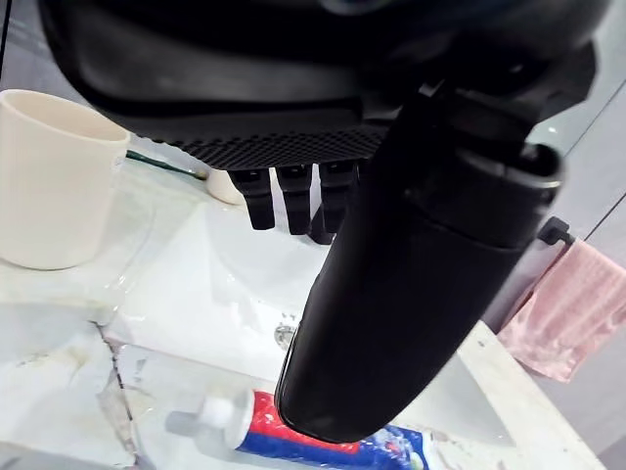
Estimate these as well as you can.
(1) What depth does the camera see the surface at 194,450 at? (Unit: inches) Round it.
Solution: Around 7 inches.
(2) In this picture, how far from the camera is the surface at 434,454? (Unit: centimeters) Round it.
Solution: Around 27 centimeters.
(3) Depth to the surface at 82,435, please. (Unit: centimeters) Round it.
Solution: Around 15 centimeters.
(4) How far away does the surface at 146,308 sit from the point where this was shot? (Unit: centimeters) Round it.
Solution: Around 24 centimeters.
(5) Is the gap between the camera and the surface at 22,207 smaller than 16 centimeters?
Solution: No.
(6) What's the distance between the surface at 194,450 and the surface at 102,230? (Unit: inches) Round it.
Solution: Around 7 inches.
